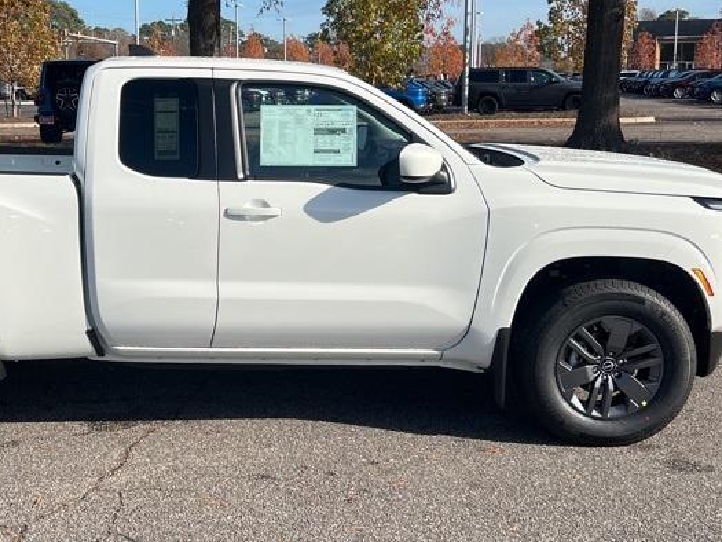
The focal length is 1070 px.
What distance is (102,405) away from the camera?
5.66 meters

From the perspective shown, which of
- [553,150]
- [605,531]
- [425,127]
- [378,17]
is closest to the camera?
[605,531]

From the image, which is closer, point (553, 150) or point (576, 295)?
point (576, 295)

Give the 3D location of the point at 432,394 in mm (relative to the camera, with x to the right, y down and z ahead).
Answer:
(387, 679, 6041)

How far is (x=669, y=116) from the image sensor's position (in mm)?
38471

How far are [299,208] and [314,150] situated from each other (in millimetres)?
315

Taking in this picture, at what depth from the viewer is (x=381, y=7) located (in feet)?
163

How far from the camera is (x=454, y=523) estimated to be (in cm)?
430

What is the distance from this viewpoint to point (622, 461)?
5.10m

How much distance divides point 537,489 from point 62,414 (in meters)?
2.42

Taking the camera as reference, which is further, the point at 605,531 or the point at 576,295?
the point at 576,295

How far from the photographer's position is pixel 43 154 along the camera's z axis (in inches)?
220

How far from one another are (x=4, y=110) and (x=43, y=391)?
157ft

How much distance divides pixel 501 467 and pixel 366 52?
152 feet

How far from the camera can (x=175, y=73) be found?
5015mm

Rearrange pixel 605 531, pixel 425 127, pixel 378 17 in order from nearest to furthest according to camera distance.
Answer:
1. pixel 605 531
2. pixel 425 127
3. pixel 378 17

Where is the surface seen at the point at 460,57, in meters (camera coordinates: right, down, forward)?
(7.26, -15.90, 80.60)

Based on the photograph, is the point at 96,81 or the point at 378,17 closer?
the point at 96,81

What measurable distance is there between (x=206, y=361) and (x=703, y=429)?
249 cm

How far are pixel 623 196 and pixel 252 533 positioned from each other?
2338 millimetres

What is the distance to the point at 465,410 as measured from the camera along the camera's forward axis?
576 cm

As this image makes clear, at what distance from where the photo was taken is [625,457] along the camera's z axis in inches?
203

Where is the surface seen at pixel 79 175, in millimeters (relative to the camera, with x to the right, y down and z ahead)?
(-1303, -442, 4841)
